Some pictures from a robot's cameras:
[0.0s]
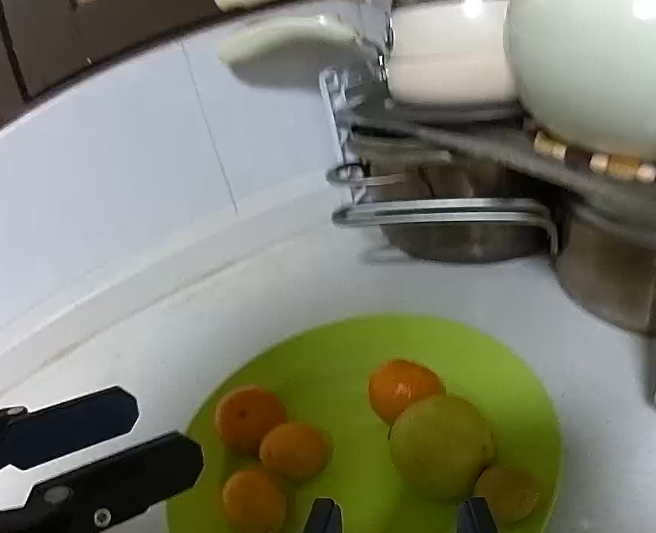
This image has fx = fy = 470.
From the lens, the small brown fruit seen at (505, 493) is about 175 millimetres away.
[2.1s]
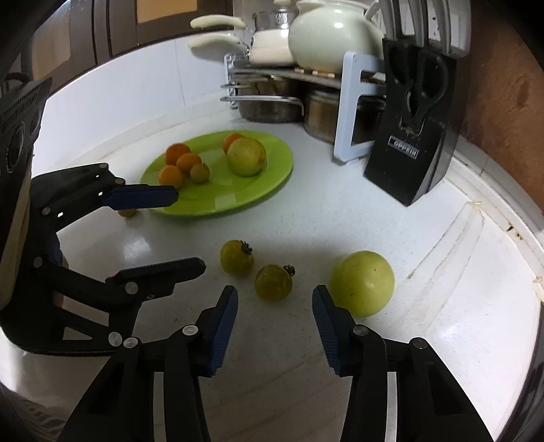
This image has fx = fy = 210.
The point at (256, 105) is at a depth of 383 millimetres.
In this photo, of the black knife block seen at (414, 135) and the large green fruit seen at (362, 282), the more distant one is the black knife block.
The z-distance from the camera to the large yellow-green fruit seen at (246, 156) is 235 millimetres.
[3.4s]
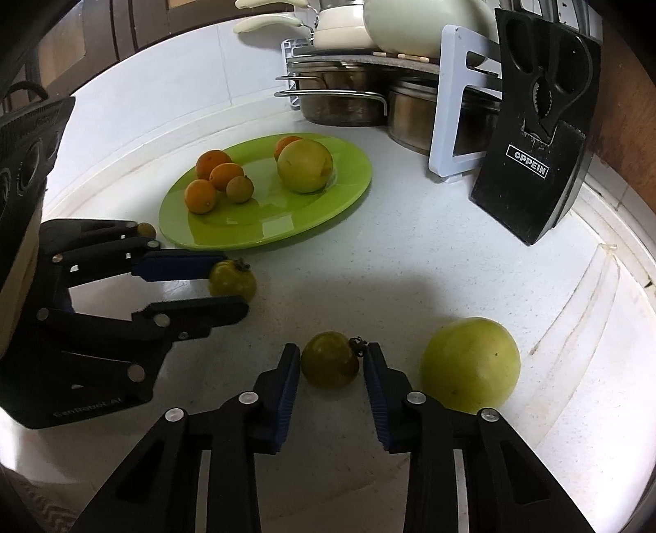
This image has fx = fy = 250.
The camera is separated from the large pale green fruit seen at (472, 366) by 85 millimetres.
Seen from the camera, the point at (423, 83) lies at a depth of 248 millimetres.
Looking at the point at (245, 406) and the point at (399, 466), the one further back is the point at (399, 466).
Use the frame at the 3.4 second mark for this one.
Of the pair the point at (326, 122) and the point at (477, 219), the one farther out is the point at (326, 122).
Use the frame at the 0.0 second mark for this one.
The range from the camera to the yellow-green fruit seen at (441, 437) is 193 millimetres.
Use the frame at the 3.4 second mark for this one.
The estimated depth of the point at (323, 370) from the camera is 108 millimetres.
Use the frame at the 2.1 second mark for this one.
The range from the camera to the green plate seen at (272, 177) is 241 millimetres.
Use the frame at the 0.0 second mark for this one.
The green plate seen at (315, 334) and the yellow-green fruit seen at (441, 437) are 151 millimetres apart.
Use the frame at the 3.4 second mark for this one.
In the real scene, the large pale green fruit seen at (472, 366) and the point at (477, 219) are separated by 166 millimetres, point to point.
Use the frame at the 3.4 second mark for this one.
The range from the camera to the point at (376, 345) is 114 millimetres.
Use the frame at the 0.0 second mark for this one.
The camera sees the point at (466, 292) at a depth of 360 millimetres.
